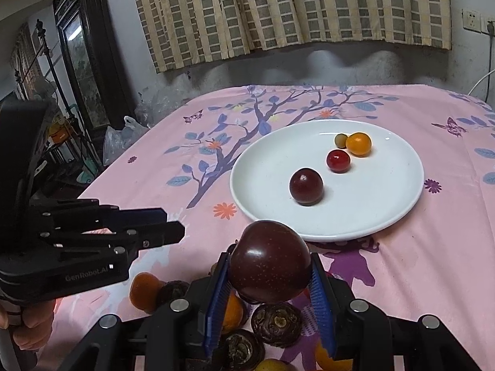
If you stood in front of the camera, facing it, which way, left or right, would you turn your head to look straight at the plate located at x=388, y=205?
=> left
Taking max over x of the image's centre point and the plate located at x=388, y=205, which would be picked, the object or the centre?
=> the object
